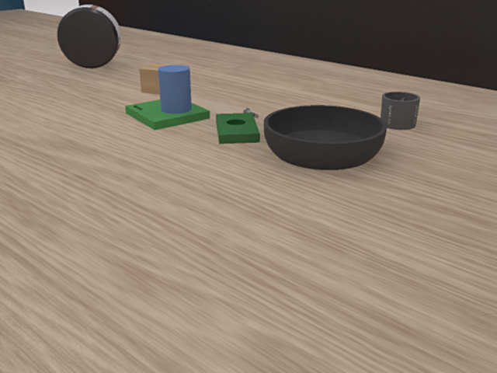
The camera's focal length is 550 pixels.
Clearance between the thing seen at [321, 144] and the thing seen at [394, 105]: 4.3 cm
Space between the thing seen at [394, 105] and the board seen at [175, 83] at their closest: 17.6 cm
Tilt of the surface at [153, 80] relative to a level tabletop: 90 degrees
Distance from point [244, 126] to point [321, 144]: 11.4 cm
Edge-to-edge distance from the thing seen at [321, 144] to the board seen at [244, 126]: 0.9 cm
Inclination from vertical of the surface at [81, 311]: 90 degrees
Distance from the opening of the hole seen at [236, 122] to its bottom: 0.5 cm
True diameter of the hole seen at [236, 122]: 1.9 cm
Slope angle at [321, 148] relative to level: 88 degrees
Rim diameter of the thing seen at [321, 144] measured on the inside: 10.0 cm
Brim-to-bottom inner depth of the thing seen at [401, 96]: 2.5 cm
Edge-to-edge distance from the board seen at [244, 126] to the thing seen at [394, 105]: 12.8 cm
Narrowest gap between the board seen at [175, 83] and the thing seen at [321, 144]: 9.1 cm
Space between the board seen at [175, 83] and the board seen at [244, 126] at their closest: 1.4 cm
